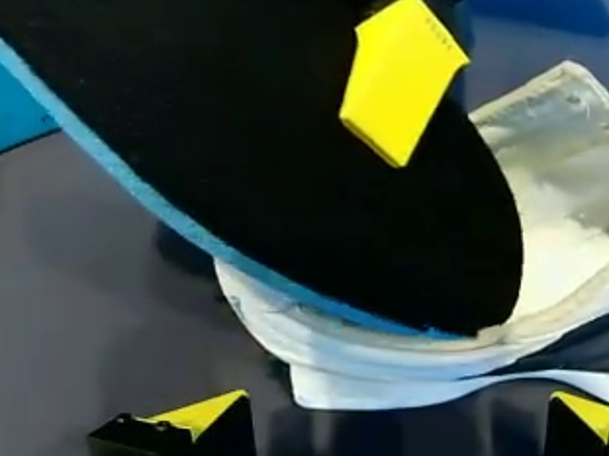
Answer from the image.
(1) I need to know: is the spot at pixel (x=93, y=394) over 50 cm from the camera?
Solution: no
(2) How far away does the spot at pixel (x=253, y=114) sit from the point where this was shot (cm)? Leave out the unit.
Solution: 7.6
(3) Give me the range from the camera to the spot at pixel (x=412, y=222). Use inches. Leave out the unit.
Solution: 3.7
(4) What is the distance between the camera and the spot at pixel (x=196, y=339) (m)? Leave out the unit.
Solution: 0.214
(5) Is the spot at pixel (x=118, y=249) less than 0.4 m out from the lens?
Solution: yes
